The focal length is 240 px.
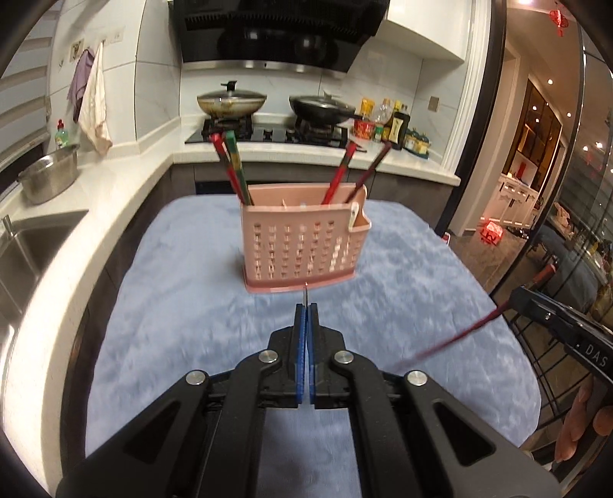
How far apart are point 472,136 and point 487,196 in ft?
5.160

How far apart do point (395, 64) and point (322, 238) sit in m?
1.465

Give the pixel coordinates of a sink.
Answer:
(23, 245)

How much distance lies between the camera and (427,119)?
1.155m

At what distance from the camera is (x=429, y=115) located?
113.3cm

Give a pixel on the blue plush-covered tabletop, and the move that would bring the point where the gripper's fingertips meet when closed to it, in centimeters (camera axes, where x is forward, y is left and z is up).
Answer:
(184,291), offset (19.2, 18.7, -3.1)

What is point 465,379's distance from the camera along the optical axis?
0.247 meters

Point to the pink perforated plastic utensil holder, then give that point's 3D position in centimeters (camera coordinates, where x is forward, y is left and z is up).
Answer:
(303, 245), at (31.1, 0.4, 0.4)

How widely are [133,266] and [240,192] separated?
0.285 metres

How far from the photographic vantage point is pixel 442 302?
365 mm

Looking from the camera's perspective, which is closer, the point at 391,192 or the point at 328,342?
the point at 328,342

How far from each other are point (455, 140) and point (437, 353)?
45.79 inches

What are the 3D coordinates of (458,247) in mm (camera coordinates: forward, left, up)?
(2064, -1566, 16)

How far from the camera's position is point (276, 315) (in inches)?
12.43

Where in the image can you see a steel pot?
(50, 176)

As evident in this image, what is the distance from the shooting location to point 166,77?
70.4 centimetres

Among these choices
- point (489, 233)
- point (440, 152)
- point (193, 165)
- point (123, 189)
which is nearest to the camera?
point (123, 189)

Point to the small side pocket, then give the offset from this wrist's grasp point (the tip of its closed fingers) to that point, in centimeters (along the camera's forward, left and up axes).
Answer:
[362, 220], offset (22.6, -8.7, 7.8)

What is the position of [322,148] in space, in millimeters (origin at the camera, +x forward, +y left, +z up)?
(879, -61, 401)

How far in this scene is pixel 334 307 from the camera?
33.9 cm

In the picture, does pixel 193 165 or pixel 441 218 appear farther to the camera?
pixel 441 218

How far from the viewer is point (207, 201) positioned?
1.810 ft
